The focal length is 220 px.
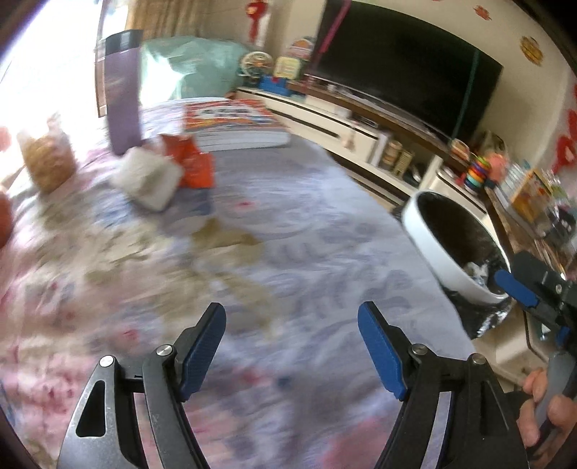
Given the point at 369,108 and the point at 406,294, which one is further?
the point at 369,108

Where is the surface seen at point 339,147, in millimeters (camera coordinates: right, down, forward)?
(297, -638, 1289)

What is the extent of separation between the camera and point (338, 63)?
1086 mm

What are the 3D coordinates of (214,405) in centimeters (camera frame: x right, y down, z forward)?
(-4.7, 9.4, 10.2)

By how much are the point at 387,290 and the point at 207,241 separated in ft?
0.525

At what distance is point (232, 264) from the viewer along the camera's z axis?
0.167 meters

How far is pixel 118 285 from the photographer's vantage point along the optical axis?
0.429ft

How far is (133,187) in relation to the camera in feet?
0.564

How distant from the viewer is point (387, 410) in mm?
115

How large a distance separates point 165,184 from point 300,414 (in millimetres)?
221

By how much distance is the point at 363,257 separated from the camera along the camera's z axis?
0.197 meters

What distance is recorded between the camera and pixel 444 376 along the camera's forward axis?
57mm

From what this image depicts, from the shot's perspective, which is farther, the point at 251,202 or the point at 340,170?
the point at 340,170

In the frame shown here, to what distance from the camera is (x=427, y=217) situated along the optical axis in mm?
311

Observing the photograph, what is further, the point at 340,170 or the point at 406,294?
the point at 340,170

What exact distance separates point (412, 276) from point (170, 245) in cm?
22.2

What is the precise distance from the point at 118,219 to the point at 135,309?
107 mm

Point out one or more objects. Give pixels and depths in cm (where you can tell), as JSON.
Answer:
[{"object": "orange wrapper", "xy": [192, 158], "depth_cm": 22.0}, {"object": "cloth-covered table", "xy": [288, 224], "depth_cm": 20.8}, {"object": "purple cup", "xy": [120, 97]}, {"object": "snack bag", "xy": [47, 158]}]
